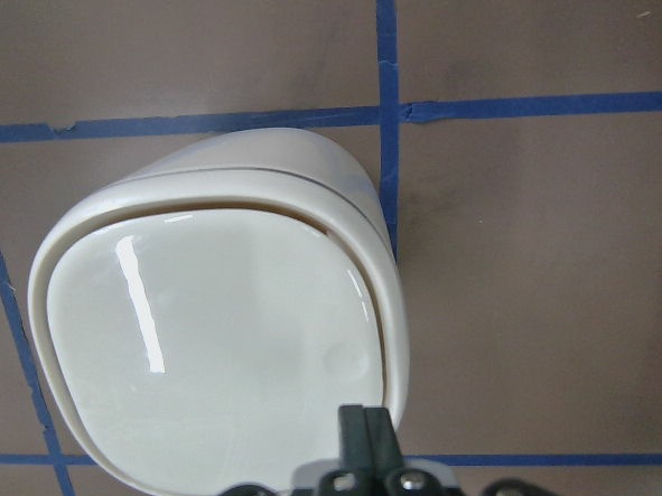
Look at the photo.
Relative to the camera, the point at (465, 2) is deeper than the point at (167, 484) by 5.6 centimetres.
In camera coordinates, the point at (411, 471) has a depth of 11.6 centimetres.
From the lens, the point at (639, 12) is about 25.0 centimetres away.
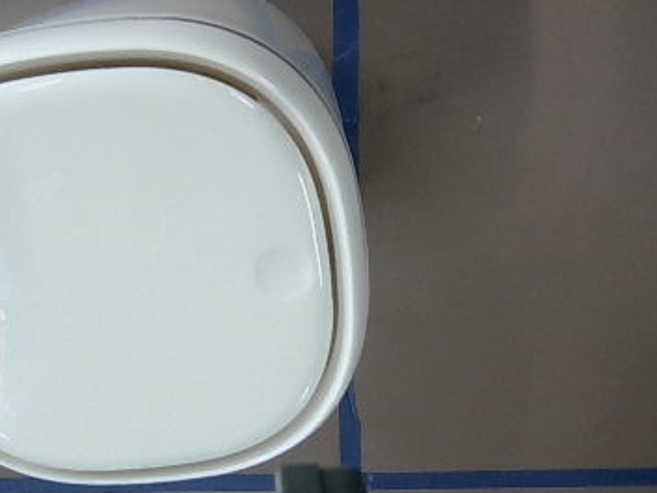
Relative to the camera, the point at (356, 397) is deeper than the point at (66, 157) by 19.5 centimetres.
In camera coordinates, the point at (293, 233) has a depth of 21.5 centimetres.
From the lens, the point at (384, 54) is about 33.4 centimetres away.
